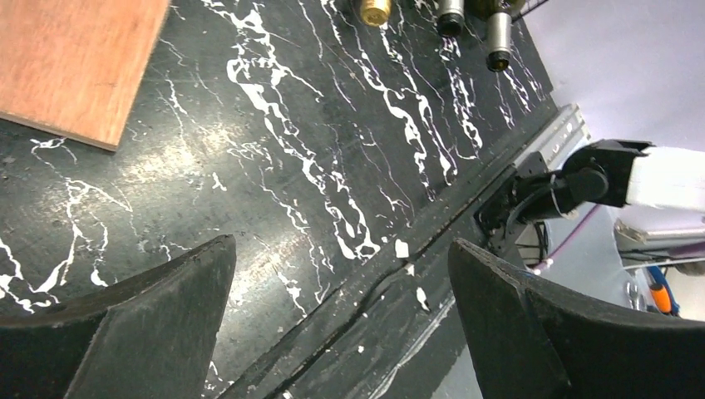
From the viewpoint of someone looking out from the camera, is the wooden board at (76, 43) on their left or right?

left

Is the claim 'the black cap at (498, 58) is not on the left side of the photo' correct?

yes

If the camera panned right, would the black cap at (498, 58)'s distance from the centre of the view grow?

no

